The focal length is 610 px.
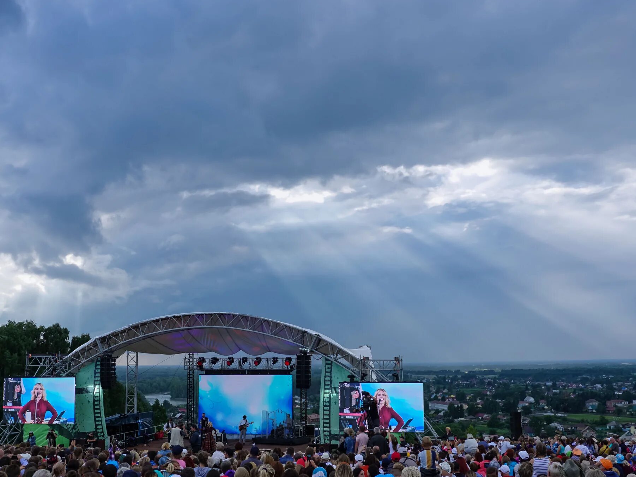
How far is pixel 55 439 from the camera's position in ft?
82.9

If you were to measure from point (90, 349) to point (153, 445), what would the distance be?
5.02 meters

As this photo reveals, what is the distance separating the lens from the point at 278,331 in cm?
2459

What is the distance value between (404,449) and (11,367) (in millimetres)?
34505

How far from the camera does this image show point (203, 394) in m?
25.9

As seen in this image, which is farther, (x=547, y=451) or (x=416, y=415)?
(x=416, y=415)

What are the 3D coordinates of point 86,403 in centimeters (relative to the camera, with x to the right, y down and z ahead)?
(-985, 714, 2651)

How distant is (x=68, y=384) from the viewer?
25275mm

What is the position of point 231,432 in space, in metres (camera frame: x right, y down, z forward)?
(-3.61, 8.22, 25.62)

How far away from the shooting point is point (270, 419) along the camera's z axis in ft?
82.9

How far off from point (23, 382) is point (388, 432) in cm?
1517

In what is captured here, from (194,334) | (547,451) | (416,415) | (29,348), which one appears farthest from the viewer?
(29,348)

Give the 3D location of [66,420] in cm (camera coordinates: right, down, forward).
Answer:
(-1025, 751, 2539)

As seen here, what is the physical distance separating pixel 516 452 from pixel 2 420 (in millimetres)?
26247

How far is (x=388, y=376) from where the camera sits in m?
23.9

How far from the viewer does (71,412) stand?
83.0ft

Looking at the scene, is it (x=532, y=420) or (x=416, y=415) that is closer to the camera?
(x=416, y=415)

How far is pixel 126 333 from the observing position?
26098 millimetres

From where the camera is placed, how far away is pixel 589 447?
45.1 ft

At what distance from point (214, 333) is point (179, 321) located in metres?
1.62

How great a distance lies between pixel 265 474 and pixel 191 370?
2195 centimetres

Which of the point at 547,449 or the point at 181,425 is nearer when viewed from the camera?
the point at 547,449

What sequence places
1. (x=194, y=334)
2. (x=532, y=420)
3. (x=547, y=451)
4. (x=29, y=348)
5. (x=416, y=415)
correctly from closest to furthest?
(x=547, y=451)
(x=416, y=415)
(x=194, y=334)
(x=29, y=348)
(x=532, y=420)
